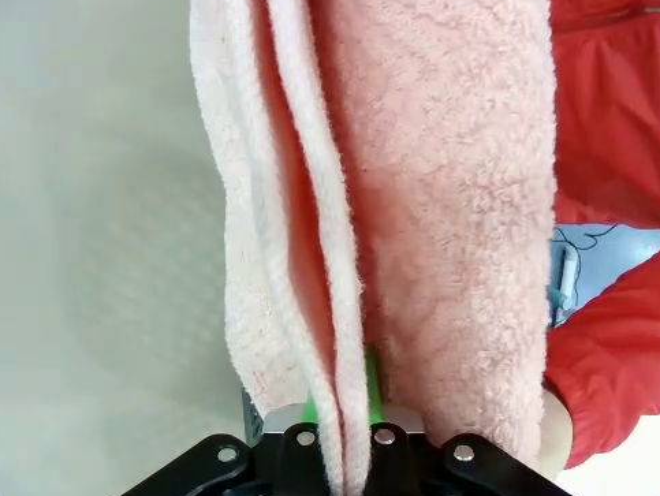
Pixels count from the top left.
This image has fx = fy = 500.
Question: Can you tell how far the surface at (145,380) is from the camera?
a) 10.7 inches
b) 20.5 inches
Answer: b

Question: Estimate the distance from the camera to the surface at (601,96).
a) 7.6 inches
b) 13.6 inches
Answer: b

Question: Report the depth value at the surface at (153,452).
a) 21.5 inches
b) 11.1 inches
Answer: a

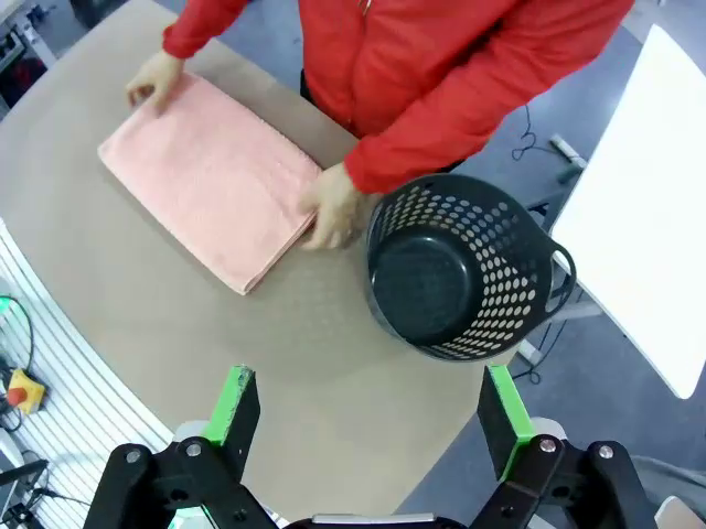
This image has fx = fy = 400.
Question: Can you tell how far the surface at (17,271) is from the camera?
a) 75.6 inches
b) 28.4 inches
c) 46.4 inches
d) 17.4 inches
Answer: b

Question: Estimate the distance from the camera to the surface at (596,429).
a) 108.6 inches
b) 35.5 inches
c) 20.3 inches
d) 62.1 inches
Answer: d

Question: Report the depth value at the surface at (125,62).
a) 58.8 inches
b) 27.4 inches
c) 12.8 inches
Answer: b

